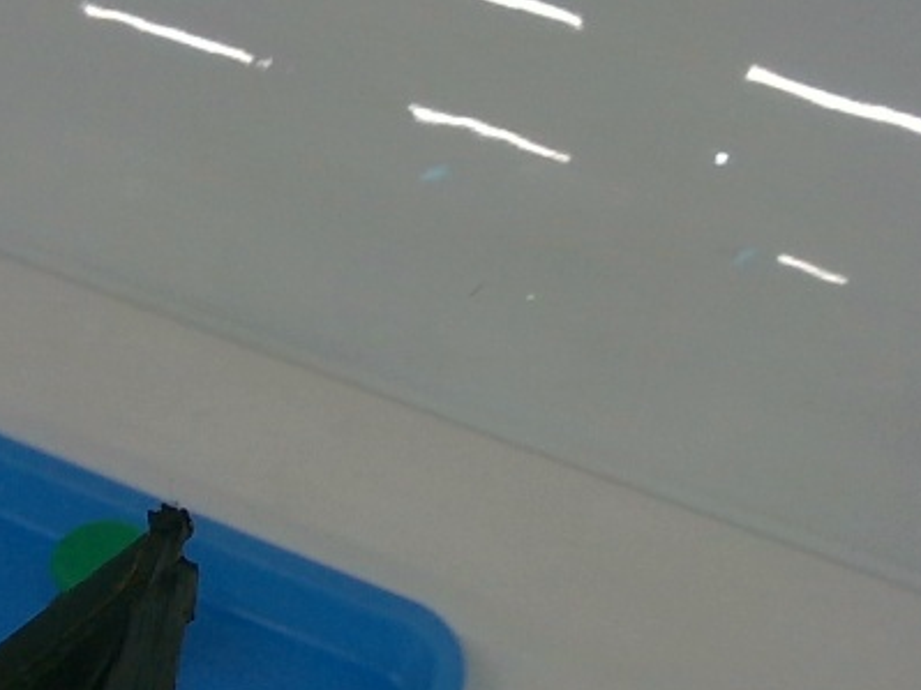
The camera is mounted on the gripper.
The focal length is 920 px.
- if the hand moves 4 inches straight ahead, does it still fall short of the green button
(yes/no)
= Yes.
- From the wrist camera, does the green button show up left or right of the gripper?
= left
